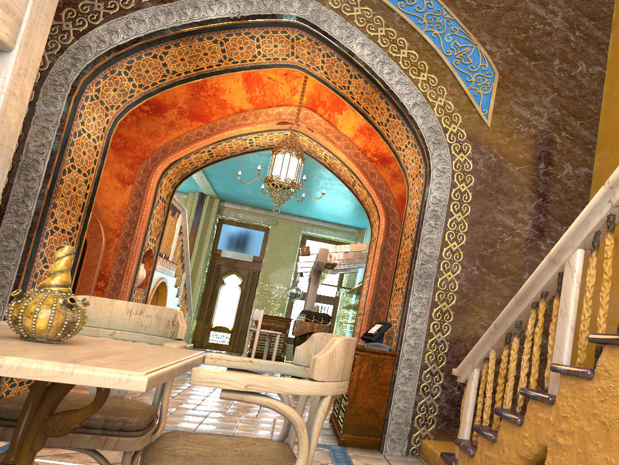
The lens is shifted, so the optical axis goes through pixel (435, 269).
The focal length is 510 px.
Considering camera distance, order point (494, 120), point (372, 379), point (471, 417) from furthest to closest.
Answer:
point (494, 120)
point (372, 379)
point (471, 417)

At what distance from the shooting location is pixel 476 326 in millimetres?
5812

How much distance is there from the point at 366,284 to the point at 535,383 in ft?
19.6

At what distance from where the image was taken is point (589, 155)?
641cm

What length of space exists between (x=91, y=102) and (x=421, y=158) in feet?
11.4

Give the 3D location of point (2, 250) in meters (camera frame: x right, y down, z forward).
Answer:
(-3.84, -0.17, 4.58)

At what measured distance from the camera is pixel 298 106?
307 inches

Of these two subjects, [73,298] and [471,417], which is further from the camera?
[471,417]

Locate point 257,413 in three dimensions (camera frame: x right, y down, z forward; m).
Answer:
(-2.19, 1.82, 6.52)

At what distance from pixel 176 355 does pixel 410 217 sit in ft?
14.9

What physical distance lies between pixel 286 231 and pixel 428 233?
11.3 meters

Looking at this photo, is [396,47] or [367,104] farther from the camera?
[367,104]

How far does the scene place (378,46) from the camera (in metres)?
5.69

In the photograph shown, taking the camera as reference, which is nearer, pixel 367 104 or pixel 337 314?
pixel 367 104

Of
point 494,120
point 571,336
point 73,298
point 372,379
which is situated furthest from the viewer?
point 494,120

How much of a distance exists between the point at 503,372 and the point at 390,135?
12.3 feet

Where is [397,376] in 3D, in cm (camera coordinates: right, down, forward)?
(-36, 113, 542)

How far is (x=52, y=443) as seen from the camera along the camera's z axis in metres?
2.19

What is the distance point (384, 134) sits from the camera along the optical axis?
673 centimetres

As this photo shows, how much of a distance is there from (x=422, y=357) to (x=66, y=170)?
13.4ft

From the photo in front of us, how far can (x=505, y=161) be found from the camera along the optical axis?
6095mm

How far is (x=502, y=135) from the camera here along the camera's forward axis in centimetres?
611

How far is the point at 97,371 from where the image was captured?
1.36 metres
